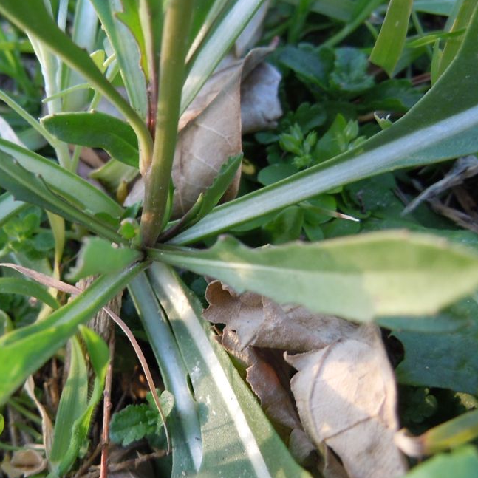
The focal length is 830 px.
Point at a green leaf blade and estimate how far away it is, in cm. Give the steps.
Position in the image: (95, 134)
Endpoints: (44, 117), (137, 147)
Apparent size = sqrt((137 - 44)**2 + (147 - 117)**2) = 98 px
Physical size ~ 2.6 cm
Depth = focal length * physical size / apparent size = 830 * 2.6 / 98 = 22.0 cm
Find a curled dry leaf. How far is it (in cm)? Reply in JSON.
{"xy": [318, 388], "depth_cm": 20.2}
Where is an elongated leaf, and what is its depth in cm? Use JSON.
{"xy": [346, 273], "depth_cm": 16.4}
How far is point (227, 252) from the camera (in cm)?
19.8
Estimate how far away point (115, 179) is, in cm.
27.8
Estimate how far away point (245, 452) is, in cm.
20.7
